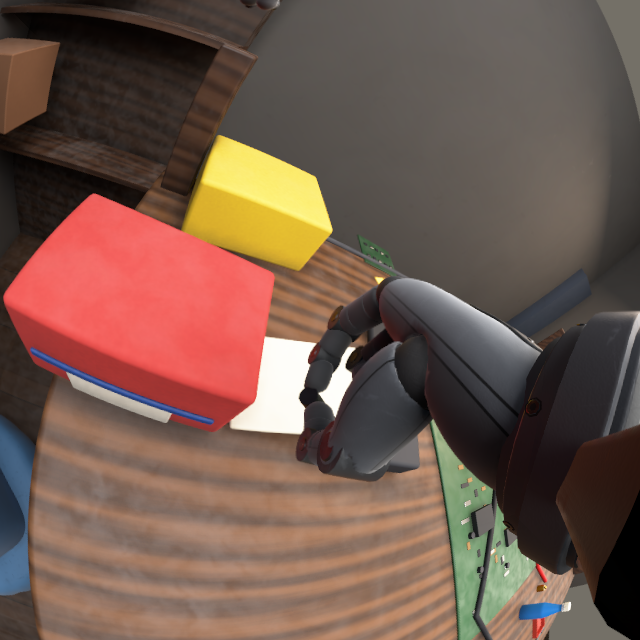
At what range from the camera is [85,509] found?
172 mm

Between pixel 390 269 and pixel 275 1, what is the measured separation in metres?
0.740

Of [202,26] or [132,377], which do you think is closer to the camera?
[132,377]

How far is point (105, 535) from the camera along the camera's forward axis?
0.169 metres

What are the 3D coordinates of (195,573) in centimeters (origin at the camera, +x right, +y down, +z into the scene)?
(-13.0, 26.5, 19.7)

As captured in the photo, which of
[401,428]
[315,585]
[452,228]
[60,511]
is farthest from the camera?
[452,228]

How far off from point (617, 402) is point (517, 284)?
200.7 cm

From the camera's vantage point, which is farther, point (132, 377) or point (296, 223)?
point (296, 223)

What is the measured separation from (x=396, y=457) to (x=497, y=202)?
1248mm

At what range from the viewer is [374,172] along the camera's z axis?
982 millimetres

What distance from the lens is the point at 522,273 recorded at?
149.1 cm

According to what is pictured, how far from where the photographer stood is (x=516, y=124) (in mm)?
761

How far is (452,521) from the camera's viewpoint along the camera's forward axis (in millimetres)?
421

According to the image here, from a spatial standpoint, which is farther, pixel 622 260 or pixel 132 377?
pixel 622 260

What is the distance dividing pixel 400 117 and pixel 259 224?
75.2 centimetres

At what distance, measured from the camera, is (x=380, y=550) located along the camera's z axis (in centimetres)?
32.6

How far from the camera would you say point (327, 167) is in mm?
958

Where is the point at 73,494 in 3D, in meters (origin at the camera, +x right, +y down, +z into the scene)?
(-0.244, 0.173, 0.172)

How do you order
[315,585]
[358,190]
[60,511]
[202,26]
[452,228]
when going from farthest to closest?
1. [452,228]
2. [358,190]
3. [202,26]
4. [315,585]
5. [60,511]

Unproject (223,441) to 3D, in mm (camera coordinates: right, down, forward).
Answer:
(-115, 144, 308)

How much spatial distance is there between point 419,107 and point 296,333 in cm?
89.4

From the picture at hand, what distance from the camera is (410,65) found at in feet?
2.085

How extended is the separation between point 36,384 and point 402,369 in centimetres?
116.8
